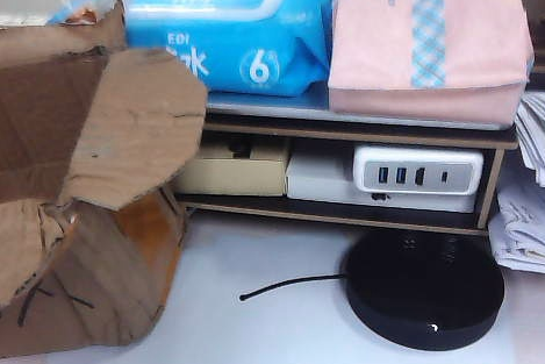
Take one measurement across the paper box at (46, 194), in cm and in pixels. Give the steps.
Physical span ≈ 19.5 cm
Opposite edges: (46, 27), (46, 350)
Span in the image = 350 − 27 = 323 px
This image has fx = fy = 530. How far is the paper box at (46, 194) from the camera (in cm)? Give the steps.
Depth = focal length × physical span ÷ span in the image = 530 × 19.5 ÷ 323 = 32.0 cm
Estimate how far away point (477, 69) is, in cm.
27.8
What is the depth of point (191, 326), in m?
0.345
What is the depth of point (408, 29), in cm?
29.3
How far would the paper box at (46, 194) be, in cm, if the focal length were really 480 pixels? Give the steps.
Depth = focal length × physical span ÷ span in the image = 480 × 19.5 ÷ 323 = 29.0 cm
